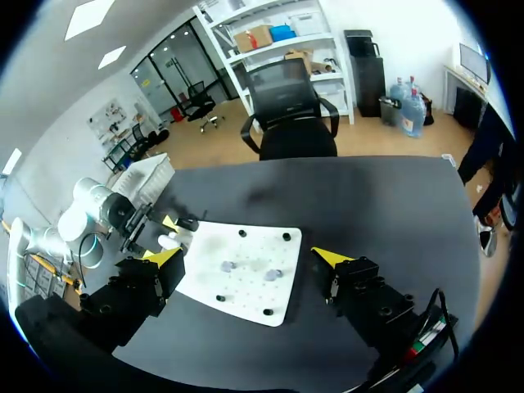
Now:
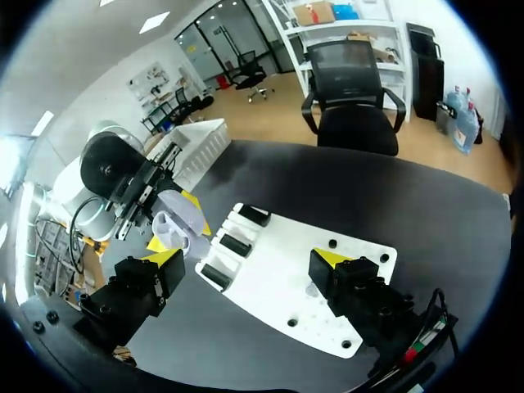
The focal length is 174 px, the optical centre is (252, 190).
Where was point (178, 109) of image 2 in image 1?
[135, 145]
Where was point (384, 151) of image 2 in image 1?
[324, 154]
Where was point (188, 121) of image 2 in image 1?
[146, 157]
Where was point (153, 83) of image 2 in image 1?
[111, 120]
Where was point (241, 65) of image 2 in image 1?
[192, 96]
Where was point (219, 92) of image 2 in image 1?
[173, 125]
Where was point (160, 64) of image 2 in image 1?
[118, 100]
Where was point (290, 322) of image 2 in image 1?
[219, 299]
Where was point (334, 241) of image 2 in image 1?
[244, 232]
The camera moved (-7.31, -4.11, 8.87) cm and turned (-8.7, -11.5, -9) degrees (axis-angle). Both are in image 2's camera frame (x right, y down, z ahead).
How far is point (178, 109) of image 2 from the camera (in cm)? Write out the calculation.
Same point in image 1: (135, 145)
Lens distortion: too large to triangulate
Depth ≈ 294.0 cm
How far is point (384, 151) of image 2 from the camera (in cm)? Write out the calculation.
Same point in image 1: (324, 154)
Lens distortion: too large to triangulate
Depth ≈ 65.8 cm
